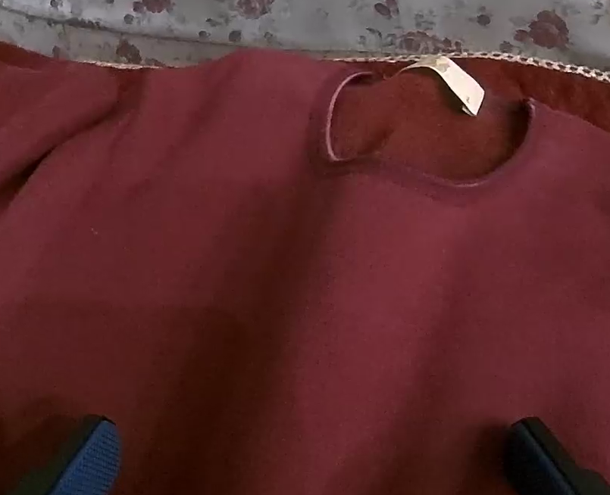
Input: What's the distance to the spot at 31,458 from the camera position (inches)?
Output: 4.1
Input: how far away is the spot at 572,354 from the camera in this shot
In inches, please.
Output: 4.4
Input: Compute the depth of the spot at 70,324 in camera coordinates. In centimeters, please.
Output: 13.1
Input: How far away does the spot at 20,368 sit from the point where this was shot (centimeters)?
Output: 12.2
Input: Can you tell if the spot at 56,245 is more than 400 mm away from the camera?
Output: No
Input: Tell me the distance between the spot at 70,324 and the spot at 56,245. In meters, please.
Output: 0.040
